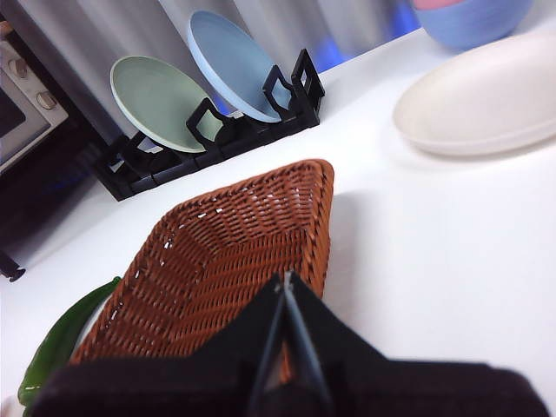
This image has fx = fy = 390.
**Which way must you shift to be aligned with the reddish-brown wicker basket at 217,247: left or right?
A) right
B) left**
B) left

**If the end effector wanted to touch the dark green cucumber at 53,354, how should it shift along each of its own axes?
A) right: 227 mm / up: 202 mm / forward: 194 mm
B) left: 227 mm / up: 202 mm / forward: 194 mm
C) left: 227 mm / down: 202 mm / forward: 194 mm
D) right: 227 mm / down: 202 mm / forward: 194 mm**
C) left: 227 mm / down: 202 mm / forward: 194 mm

**In the direction the gripper is pointing, how far off is the reddish-brown wicker basket at 217,247?
A) 374 mm
B) 259 mm
C) 777 mm
D) 539 mm**
B) 259 mm

